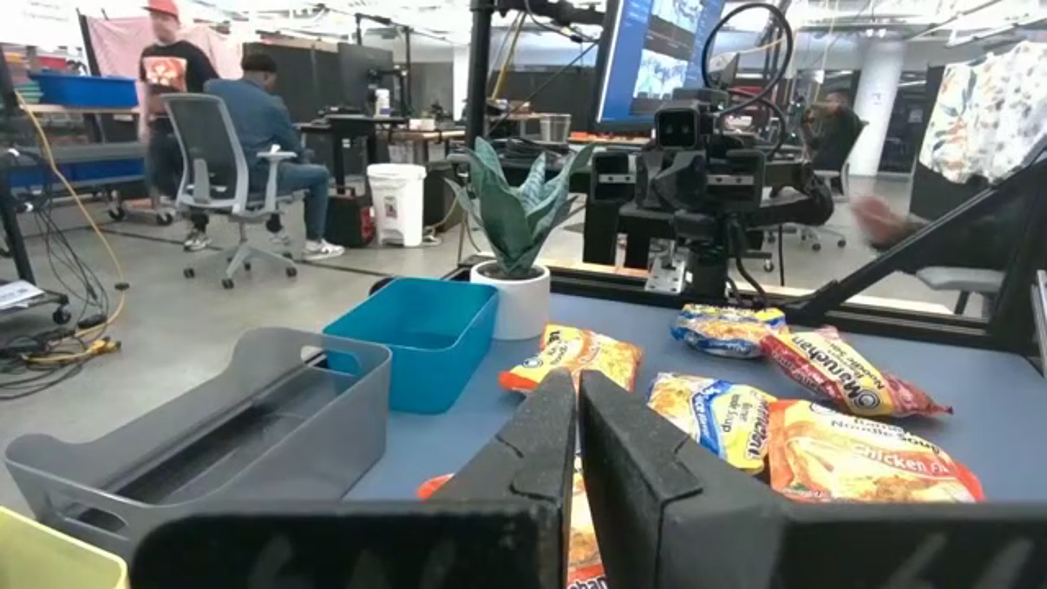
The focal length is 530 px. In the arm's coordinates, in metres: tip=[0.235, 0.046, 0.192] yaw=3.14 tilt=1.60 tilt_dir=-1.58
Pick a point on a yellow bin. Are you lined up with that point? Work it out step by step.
Yellow bin: at (49, 562)
Going straight down, the gripper lands: below the picture
Gap right in the picture: about -0.231 m
Gap up in the picture: about 0.101 m
Picture right, in the arm's axes = (cos(yaw), sin(yaw)) = (cos(3.14), sin(3.14)) = (-1.000, 0.002)
Picture up, in the arm's axes = (-sin(yaw), cos(yaw)) = (-0.002, -1.000)
Move = gap right * picture right + gap up * picture up = -0.231 * (-1.000, 0.002) + 0.101 * (-0.002, -1.000) = (0.231, -0.101) m
Goal = tip + move = (0.235, 0.046) + (0.231, -0.101) = (0.466, -0.055) m
Length of the move = sqrt(0.231^2 + (-0.101)^2) = 0.252 m
Lined up (within 0.02 m)? 0.252 >= 0.02, so no
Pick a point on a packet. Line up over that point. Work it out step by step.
Packet: at (844, 458)
Going straight down, the gripper lands: below the picture
Gap right in the picture: about 0.213 m
Gap up in the picture: about 0.207 m
Picture right, in the arm's axes = (cos(yaw), sin(yaw)) = (cos(3.14), sin(3.14)) = (-1.000, 0.002)
Picture up, in the arm's axes = (-sin(yaw), cos(yaw)) = (-0.002, -1.000)
Move = gap right * picture right + gap up * picture up = 0.213 * (-1.000, 0.002) + 0.207 * (-0.002, -1.000) = (-0.213, -0.207) m
Goal = tip + move = (0.235, 0.046) + (-0.213, -0.207) = (0.022, -0.161) m
Length of the move = sqrt((-0.213)^2 + (-0.207)^2) = 0.297 m
Lined up before the move (within 0.02 m)? 0.297 >= 0.02, so no
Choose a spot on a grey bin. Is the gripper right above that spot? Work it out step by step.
Grey bin: at (278, 406)
Going straight down, the gripper lands: below the picture
Gap right in the picture: about -0.214 m
Gap up in the picture: about 0.302 m
Picture right, in the arm's axes = (cos(yaw), sin(yaw)) = (cos(3.14), sin(3.14)) = (-1.000, 0.002)
Picture up, in the arm's axes = (-sin(yaw), cos(yaw)) = (-0.002, -1.000)
Move = gap right * picture right + gap up * picture up = -0.214 * (-1.000, 0.002) + 0.302 * (-0.002, -1.000) = (0.213, -0.302) m
Goal = tip + move = (0.235, 0.046) + (0.213, -0.302) = (0.448, -0.256) m
Length of the move = sqrt(0.213^2 + (-0.302)^2) = 0.370 m
Lined up (within 0.02 m)? 0.370 >= 0.02, so no
